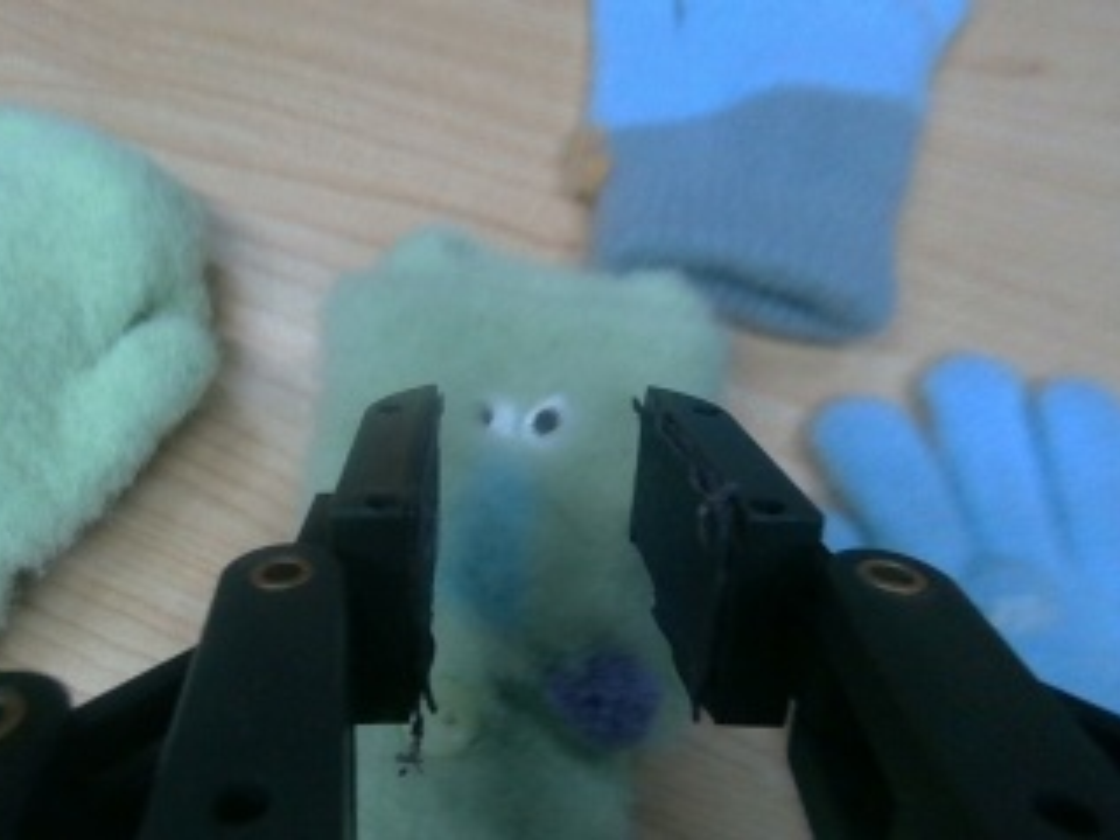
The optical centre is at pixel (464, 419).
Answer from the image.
Compute the position of the grey cuff relative to the camera in centimeters. Axis convention: x forward, y left, z up. -> [15.5, -6.0, 5.3]
